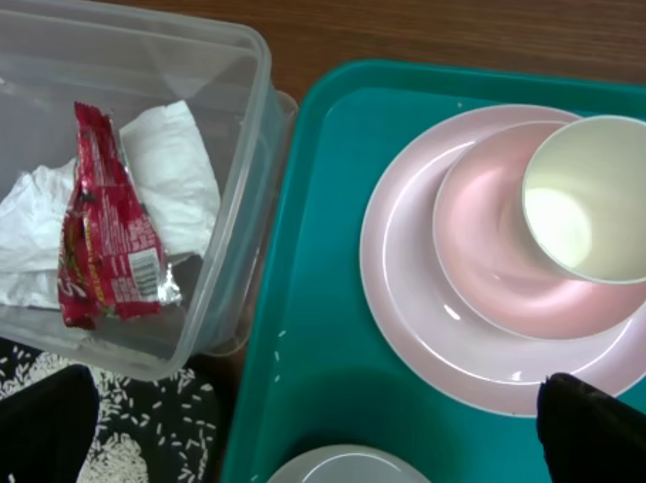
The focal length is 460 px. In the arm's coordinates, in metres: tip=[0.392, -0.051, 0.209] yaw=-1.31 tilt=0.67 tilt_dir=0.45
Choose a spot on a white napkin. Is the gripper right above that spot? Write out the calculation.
White napkin: pixel (10, 249)
Where the gripper would land: (364, 344)
Gap right in the image: about -0.213 m
Gap up in the image: about 0.055 m
Image right, in the arm's axes = (cos(yaw), sin(yaw)) = (cos(-1.31), sin(-1.31)) = (0.258, -0.966)
Image up, in the arm's axes = (-sin(yaw), cos(yaw)) = (0.966, 0.258)
Move = gap right * image right + gap up * image up = -0.213 * (0.258, -0.966) + 0.055 * (0.966, 0.258) = (-0.002, 0.220) m
New position = tip + move = (0.392, -0.051) + (-0.002, 0.220) = (0.390, 0.169) m
Distance to move = sqrt((-0.002)^2 + 0.220^2) = 0.220 m
Lined up (within 0.02 m)? 0.220 >= 0.02, so no
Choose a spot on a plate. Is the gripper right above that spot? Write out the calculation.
Plate: pixel (484, 364)
Where the gripper would land: (364, 344)
Gap right in the image: about 0.073 m
Gap up in the image: about -0.010 m
Image right, in the arm's axes = (cos(yaw), sin(yaw)) = (cos(-1.31), sin(-1.31)) = (0.258, -0.966)
Image up, in the arm's axes = (-sin(yaw), cos(yaw)) = (0.966, 0.258)
Move = gap right * image right + gap up * image up = 0.073 * (0.258, -0.966) + (-0.010) * (0.966, 0.258) = (0.009, -0.073) m
New position = tip + move = (0.392, -0.051) + (0.009, -0.073) = (0.401, -0.124) m
Distance to move = sqrt(0.009^2 + (-0.073)^2) = 0.074 m
Lined up (within 0.02 m)? 0.074 >= 0.02, so no
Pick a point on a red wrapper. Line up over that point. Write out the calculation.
Red wrapper: pixel (111, 274)
Where the gripper would land: (364, 344)
Gap right in the image: about -0.147 m
Gap up in the image: about 0.039 m
Image right, in the arm's axes = (cos(yaw), sin(yaw)) = (cos(-1.31), sin(-1.31)) = (0.258, -0.966)
Image up, in the arm's axes = (-sin(yaw), cos(yaw)) = (0.966, 0.258)
Move = gap right * image right + gap up * image up = -0.147 * (0.258, -0.966) + 0.039 * (0.966, 0.258) = (0.000, 0.152) m
New position = tip + move = (0.392, -0.051) + (0.000, 0.152) = (0.392, 0.101) m
Distance to move = sqrt(0.000^2 + 0.152^2) = 0.152 m
Already lined up (within 0.02 m)? 0.152 >= 0.02, so no
